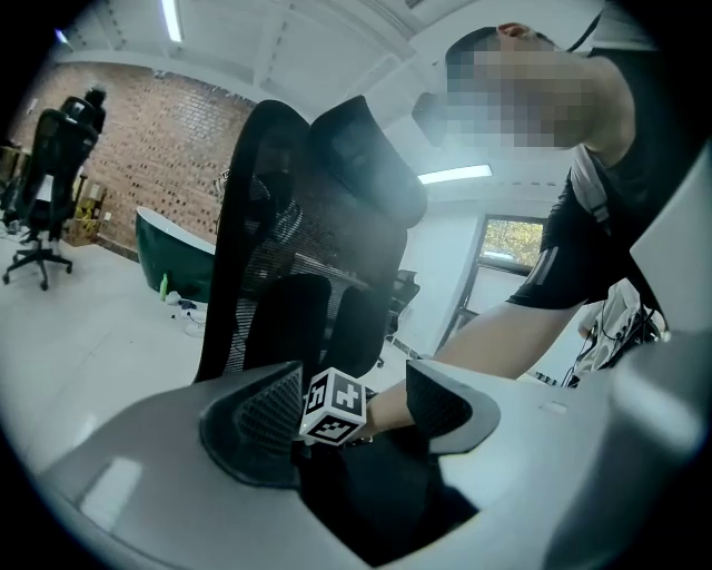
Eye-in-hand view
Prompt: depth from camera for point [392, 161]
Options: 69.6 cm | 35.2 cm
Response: 35.2 cm

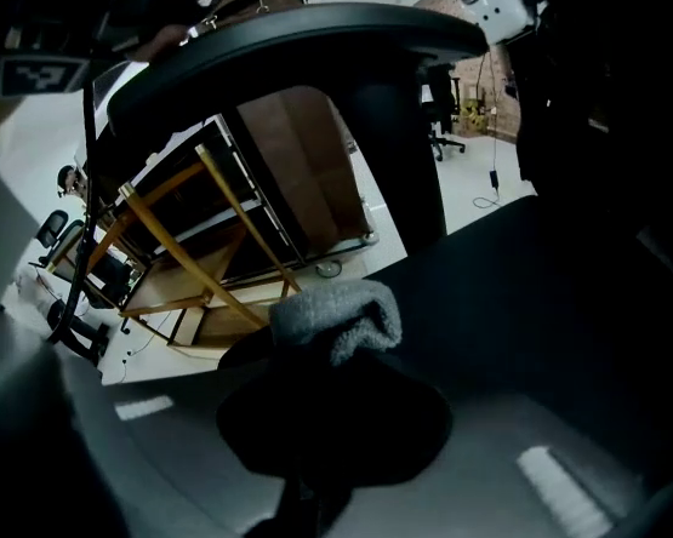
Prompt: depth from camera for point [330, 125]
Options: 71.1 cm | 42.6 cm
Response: 42.6 cm

